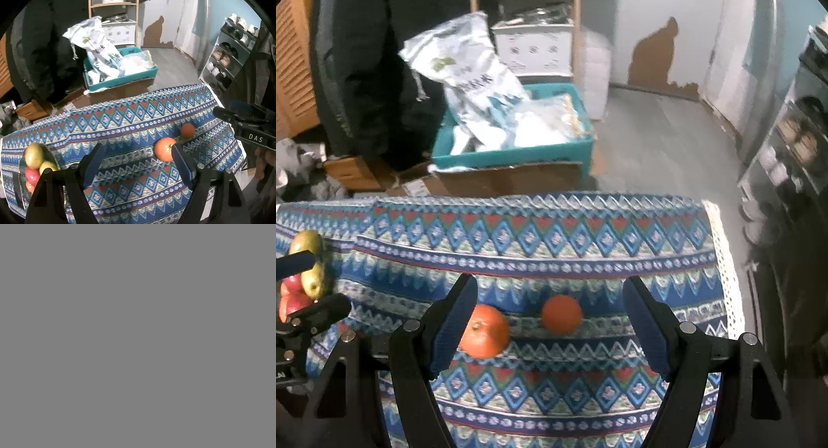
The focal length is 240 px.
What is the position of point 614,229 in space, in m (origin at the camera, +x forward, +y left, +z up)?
(0.335, -0.091, -0.007)

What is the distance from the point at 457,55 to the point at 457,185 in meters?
0.319

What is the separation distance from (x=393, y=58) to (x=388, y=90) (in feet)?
0.303

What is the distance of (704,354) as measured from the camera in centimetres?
5.7

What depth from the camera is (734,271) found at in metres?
0.274

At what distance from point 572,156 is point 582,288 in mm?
297

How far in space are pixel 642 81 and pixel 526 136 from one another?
1309mm

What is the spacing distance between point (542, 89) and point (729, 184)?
37.30 inches

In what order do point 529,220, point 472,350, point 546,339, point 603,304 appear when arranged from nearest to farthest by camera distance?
point 472,350, point 546,339, point 603,304, point 529,220

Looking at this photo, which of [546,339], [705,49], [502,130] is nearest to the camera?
[546,339]

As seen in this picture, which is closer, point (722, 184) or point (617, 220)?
point (617, 220)

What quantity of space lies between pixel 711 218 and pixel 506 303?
0.331 metres

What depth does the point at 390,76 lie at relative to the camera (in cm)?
42.5

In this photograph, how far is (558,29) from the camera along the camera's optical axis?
47.7 centimetres

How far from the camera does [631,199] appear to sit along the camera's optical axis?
34.8 cm

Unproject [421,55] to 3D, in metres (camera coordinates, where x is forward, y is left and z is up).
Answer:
(0.356, 0.279, 0.357)

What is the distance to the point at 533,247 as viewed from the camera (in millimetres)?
328

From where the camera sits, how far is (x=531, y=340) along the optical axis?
0.877 feet

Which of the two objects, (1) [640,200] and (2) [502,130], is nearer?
(1) [640,200]

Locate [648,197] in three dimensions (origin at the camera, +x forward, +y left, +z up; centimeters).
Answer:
(34.8, -15.0, 4.0)

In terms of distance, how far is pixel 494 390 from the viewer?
0.228 metres

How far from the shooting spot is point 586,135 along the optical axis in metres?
0.474

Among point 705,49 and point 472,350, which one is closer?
point 472,350
